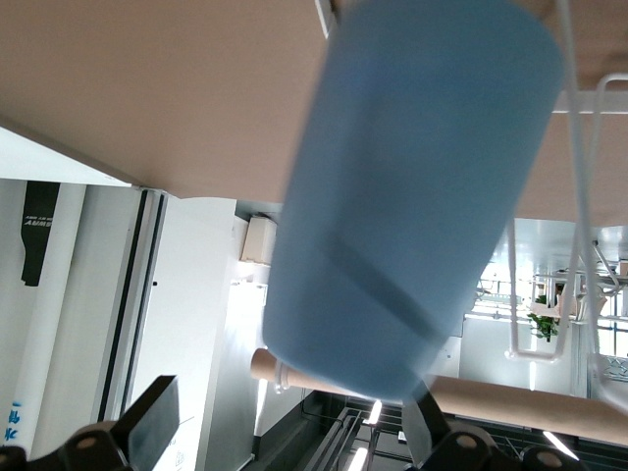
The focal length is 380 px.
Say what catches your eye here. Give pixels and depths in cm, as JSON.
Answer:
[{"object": "cup", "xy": [412, 195], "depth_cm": 9.4}]

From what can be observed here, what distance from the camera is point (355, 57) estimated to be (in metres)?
0.099

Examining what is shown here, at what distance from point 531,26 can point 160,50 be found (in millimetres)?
207

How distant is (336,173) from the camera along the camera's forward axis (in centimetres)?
9.9

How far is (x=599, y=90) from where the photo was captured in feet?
0.674

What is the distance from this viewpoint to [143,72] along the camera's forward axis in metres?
0.253

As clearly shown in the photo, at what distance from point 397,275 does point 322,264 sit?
0.065ft

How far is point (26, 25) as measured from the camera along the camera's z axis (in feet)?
0.713

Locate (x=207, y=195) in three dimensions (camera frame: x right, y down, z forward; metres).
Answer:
(-0.174, -0.070, 0.604)

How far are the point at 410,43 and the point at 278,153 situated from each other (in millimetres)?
293

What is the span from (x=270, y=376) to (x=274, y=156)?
0.879 feet

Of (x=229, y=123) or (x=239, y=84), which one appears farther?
(x=229, y=123)

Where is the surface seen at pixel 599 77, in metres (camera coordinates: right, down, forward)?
(0.151, -0.087, 0.202)

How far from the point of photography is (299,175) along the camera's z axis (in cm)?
10.9

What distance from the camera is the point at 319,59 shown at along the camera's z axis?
0.217 m

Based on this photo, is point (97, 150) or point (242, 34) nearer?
point (242, 34)

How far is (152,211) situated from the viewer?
0.625m

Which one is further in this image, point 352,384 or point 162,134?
point 162,134
